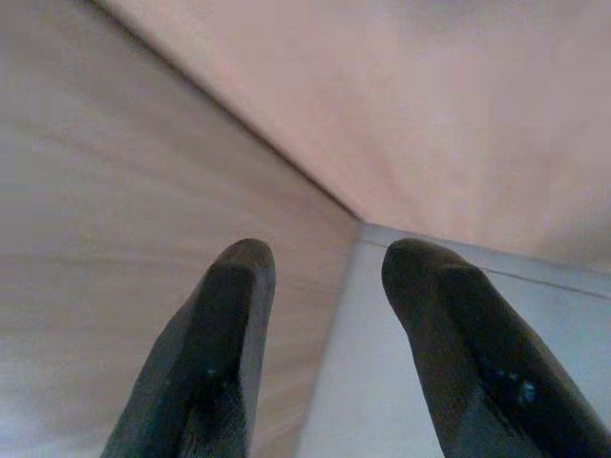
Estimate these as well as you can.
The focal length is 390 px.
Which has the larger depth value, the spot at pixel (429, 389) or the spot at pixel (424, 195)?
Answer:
The spot at pixel (424, 195)
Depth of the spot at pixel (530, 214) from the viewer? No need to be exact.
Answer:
38cm
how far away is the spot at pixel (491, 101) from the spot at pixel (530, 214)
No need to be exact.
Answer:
22cm
